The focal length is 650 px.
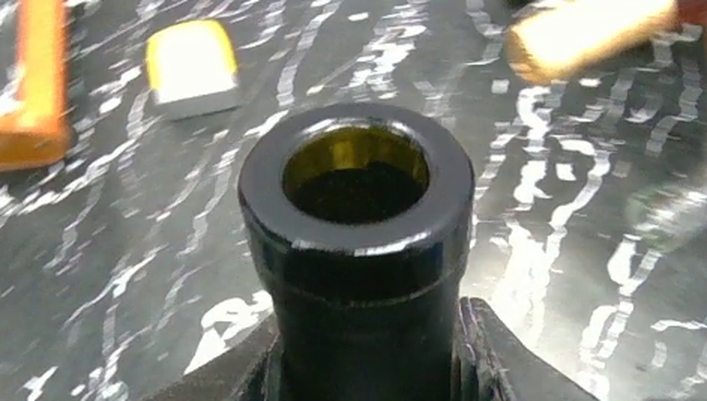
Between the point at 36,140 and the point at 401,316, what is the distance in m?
0.34

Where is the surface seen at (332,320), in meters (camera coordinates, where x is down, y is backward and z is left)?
(0.015, -0.084, 0.003)

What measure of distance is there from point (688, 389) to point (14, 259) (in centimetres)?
37.7

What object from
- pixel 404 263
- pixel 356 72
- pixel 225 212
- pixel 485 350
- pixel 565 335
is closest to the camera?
pixel 404 263

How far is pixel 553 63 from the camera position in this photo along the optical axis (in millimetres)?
264

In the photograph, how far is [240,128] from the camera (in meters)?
0.40

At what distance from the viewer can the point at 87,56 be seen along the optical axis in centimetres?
42.0

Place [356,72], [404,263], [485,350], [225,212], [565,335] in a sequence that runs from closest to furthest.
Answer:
[404,263] < [485,350] < [565,335] < [225,212] < [356,72]

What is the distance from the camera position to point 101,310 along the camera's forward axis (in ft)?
1.18

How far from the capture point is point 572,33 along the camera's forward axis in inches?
10.36

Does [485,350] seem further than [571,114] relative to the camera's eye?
No

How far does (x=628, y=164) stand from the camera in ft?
1.28

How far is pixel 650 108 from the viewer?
1.327 ft

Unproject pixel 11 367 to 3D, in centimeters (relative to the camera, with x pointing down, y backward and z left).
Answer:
(8.7, -34.9, 17.6)

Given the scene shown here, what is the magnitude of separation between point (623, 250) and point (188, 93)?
268 millimetres

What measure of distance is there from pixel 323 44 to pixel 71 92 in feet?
0.51

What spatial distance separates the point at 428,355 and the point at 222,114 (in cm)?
33.1

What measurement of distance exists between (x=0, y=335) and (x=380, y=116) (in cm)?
33.5

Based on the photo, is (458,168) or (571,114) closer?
(458,168)

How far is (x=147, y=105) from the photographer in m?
0.41

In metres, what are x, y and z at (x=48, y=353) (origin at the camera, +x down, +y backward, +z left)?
(0.080, -0.352, 0.158)

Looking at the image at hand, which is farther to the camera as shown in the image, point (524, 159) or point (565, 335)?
point (524, 159)

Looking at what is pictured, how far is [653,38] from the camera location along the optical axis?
1.390ft
